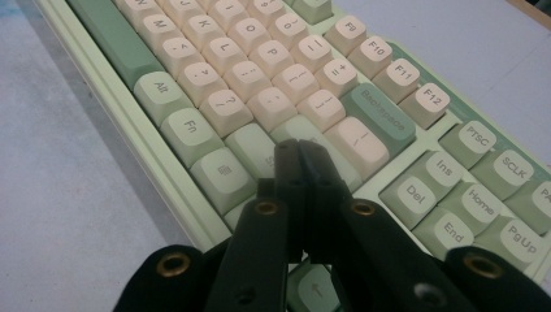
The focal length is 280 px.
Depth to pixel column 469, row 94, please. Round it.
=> I'd say 21 cm.
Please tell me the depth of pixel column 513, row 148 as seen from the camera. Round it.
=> I'd say 14 cm.
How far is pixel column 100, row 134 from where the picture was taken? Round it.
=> Approximately 13 cm.
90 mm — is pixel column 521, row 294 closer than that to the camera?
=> yes
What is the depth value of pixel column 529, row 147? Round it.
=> Looks like 19 cm.
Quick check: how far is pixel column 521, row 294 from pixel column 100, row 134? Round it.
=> 16 cm or so.
